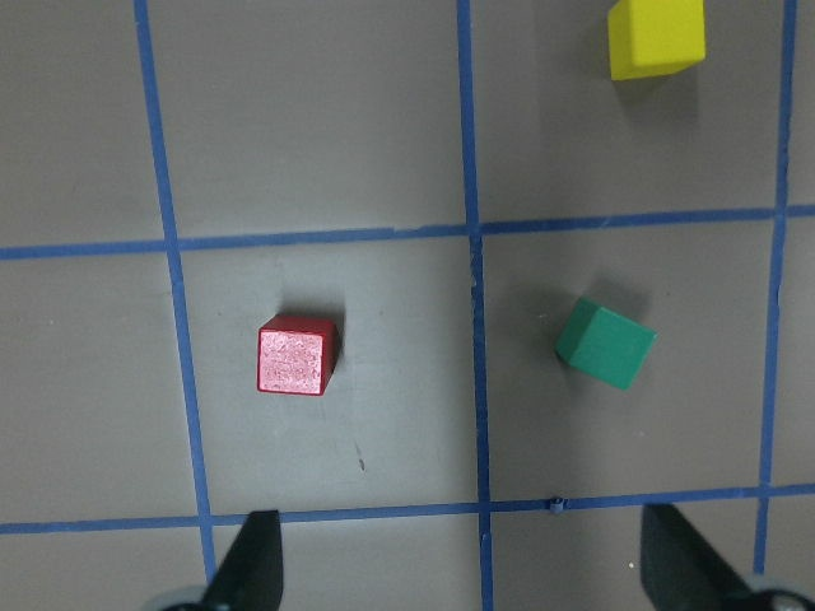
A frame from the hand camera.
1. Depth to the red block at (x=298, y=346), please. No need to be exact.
Roughly 0.44m from the viewpoint.
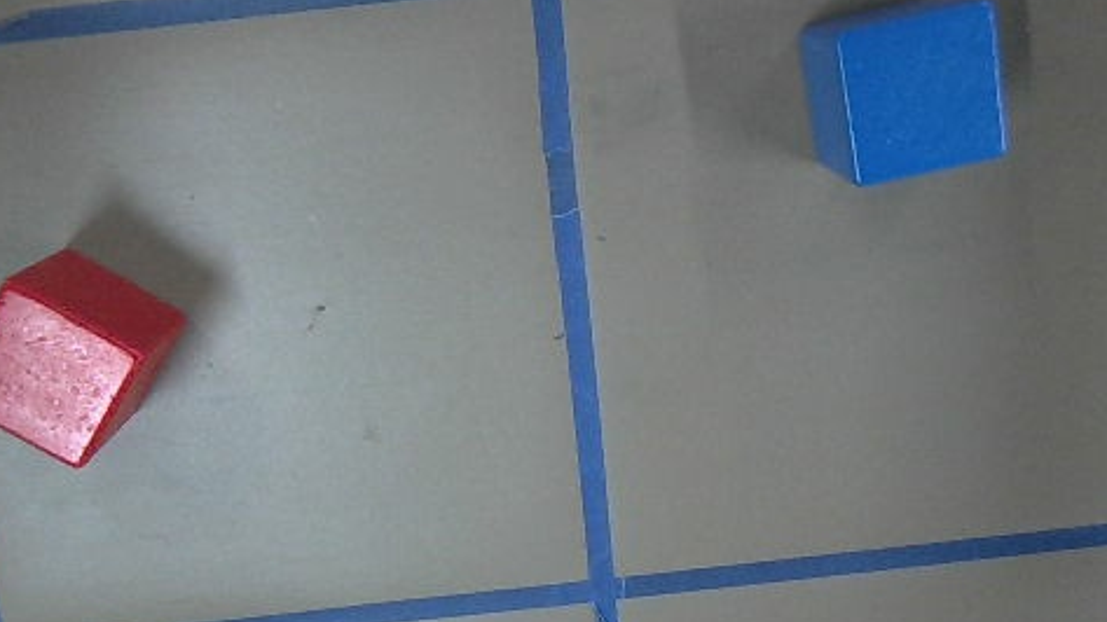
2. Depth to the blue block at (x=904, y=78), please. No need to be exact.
Roughly 0.33m from the viewpoint.
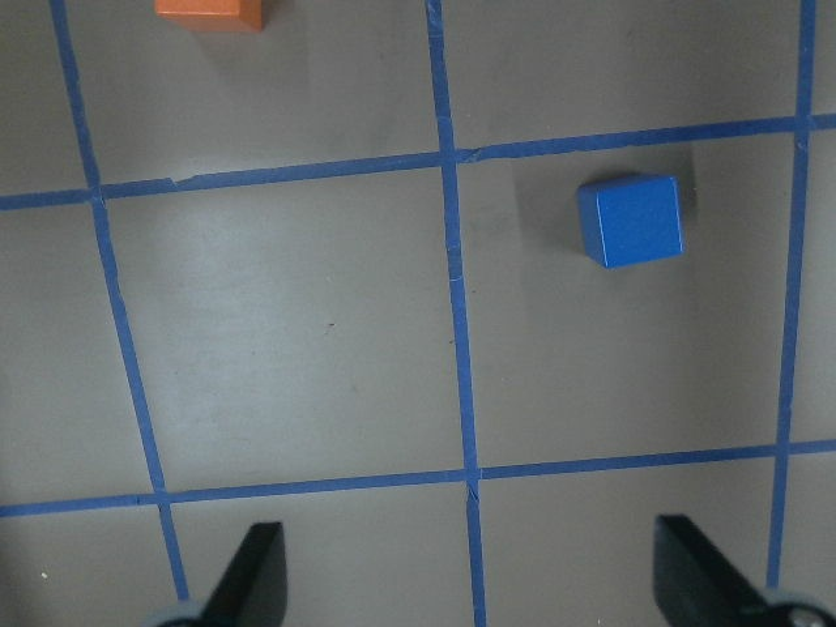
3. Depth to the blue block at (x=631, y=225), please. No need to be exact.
Roughly 0.37m from the viewpoint.
